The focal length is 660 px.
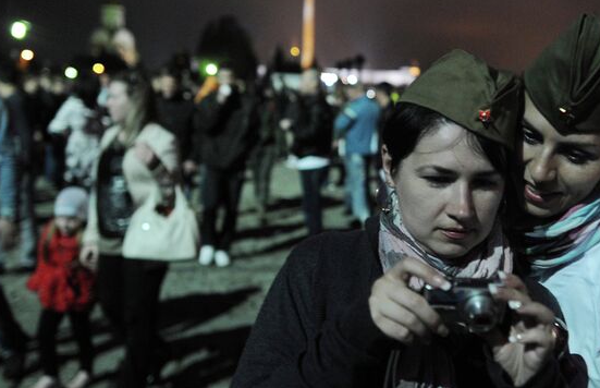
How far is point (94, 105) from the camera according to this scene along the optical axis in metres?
8.22

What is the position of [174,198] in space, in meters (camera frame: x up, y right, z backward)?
(-0.03, -0.85, -4.49)

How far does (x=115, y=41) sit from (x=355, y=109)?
3961 mm

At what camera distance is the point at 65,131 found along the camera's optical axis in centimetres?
819

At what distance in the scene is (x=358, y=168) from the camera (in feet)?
34.9

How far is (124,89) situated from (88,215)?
976 mm

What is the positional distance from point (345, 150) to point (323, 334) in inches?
375

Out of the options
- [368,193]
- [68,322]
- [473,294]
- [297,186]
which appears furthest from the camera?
[297,186]

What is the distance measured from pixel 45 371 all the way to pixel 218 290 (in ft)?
8.47

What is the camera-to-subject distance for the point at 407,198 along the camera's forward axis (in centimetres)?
168

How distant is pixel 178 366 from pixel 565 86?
4.36m

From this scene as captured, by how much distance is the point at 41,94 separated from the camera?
45.2 feet

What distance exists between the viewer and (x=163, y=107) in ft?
30.2

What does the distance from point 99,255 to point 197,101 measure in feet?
17.2

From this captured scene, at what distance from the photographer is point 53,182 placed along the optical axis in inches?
552

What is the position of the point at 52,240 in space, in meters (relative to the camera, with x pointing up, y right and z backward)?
(-0.35, -1.85, -4.95)

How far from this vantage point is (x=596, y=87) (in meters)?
1.69

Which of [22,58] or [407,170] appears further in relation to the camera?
[22,58]

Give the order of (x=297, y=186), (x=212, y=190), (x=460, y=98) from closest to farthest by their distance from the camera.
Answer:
(x=460, y=98), (x=212, y=190), (x=297, y=186)

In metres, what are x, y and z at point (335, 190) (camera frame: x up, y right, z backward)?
(0.09, 0.84, -15.54)

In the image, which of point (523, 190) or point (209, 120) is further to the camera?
point (209, 120)

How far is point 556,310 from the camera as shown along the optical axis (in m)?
1.59

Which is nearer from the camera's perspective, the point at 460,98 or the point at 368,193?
the point at 460,98
